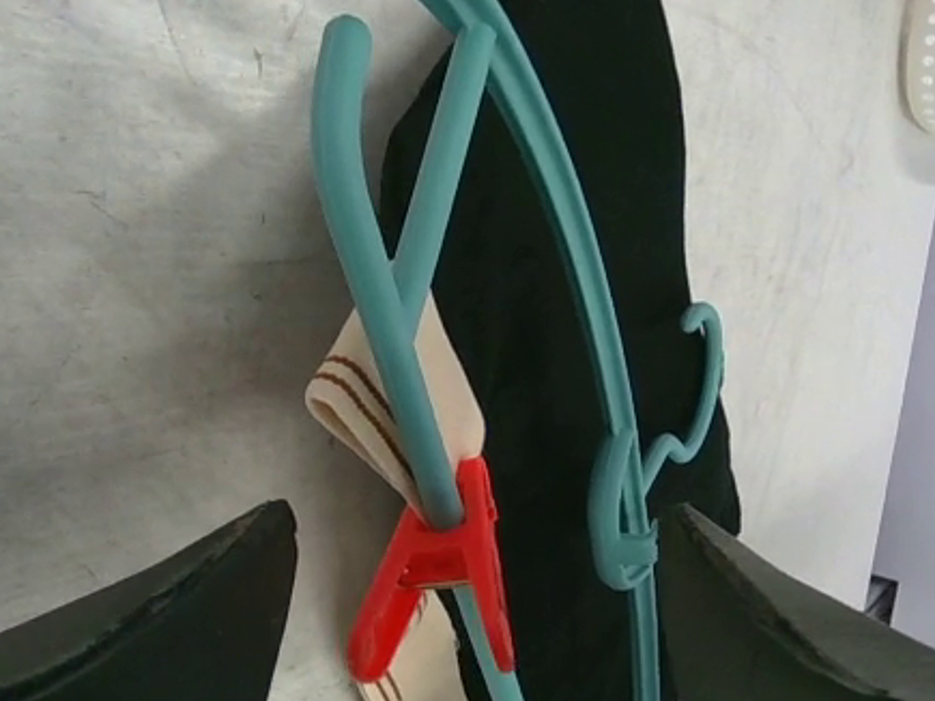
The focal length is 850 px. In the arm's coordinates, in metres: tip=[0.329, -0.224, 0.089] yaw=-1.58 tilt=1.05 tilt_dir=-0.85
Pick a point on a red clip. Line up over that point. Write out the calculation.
Red clip: pixel (428, 575)
Where the gripper would land: (462, 514)
Offset right in the picture ~ -0.007 m
Offset up in the picture ~ -0.010 m
Picture right, in the arm's axes = (cos(yaw), sin(yaw)) = (cos(-1.58), sin(-1.58)) = (-0.009, -1.000)
Picture up, in the arm's axes = (-sin(yaw), cos(yaw)) = (1.000, -0.009)
Move = offset right * picture right + offset up * picture up = -0.007 * (-0.009, -1.000) + (-0.010) * (1.000, -0.009) = (-0.010, 0.007) m
New position = tip + move = (0.329, -0.224) + (-0.010, 0.007) = (0.319, -0.217) m
Distance to move = sqrt((-0.010)**2 + 0.007**2) = 0.012 m
Already lined up (within 0.02 m)? 0.012 < 0.02, so yes
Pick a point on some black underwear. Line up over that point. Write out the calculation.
Black underwear: pixel (534, 263)
Where the gripper would land: (462, 514)
Offset right in the picture ~ 0.102 m
Offset up in the picture ~ 0.035 m
Picture right, in the arm's axes = (cos(yaw), sin(yaw)) = (cos(-1.58), sin(-1.58)) = (-0.009, -1.000)
Picture up, in the arm's axes = (-sin(yaw), cos(yaw)) = (1.000, -0.009)
Move = offset right * picture right + offset up * picture up = 0.102 * (-0.009, -1.000) + 0.035 * (1.000, -0.009) = (0.034, -0.102) m
New position = tip + move = (0.329, -0.224) + (0.034, -0.102) = (0.363, -0.326) m
Distance to move = sqrt(0.034**2 + (-0.102)**2) = 0.108 m
Already lined up (within 0.02 m)? 0.108 >= 0.02, so no
